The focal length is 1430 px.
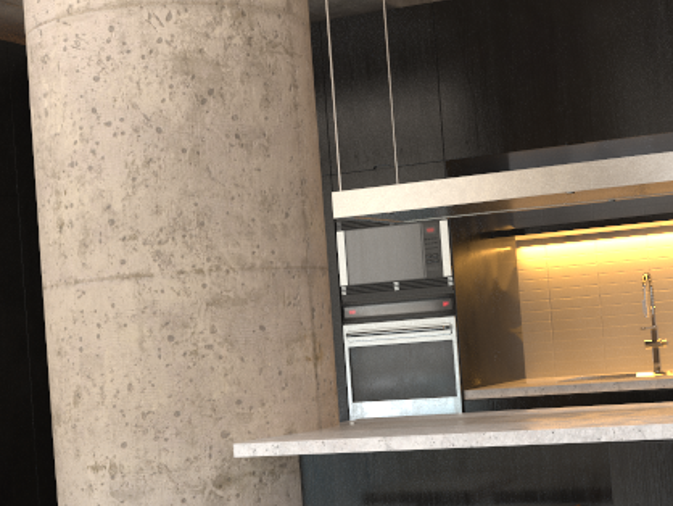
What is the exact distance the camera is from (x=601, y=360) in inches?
322

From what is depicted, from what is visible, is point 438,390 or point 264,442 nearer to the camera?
point 264,442

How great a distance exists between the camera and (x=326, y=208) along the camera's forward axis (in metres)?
7.87

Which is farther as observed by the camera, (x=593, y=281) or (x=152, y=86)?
(x=593, y=281)

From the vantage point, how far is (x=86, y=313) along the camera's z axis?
515 centimetres

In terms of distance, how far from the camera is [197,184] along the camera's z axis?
508cm

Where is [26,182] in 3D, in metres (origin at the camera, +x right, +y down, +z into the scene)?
(-1.68, -0.38, 7.97)

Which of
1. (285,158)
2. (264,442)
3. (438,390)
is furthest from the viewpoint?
(438,390)

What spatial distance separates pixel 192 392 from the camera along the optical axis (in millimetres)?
5034

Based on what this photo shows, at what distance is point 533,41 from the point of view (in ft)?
24.1

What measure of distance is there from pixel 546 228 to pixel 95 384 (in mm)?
3505

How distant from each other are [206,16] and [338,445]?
1596mm

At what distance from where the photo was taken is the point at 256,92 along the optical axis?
5.21m

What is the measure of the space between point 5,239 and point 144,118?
9.58ft

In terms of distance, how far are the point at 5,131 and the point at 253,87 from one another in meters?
3.04

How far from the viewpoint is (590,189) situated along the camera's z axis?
4578mm

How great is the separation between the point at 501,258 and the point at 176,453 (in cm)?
358

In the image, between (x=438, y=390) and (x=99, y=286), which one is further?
(x=438, y=390)

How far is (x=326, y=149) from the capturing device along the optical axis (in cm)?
788

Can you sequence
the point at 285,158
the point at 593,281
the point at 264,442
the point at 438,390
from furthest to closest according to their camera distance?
the point at 593,281
the point at 438,390
the point at 285,158
the point at 264,442

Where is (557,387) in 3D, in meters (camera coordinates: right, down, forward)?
(1.14, 0.69, 7.27)

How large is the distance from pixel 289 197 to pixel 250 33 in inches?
23.9

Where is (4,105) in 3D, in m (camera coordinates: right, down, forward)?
(-1.77, -0.79, 7.87)
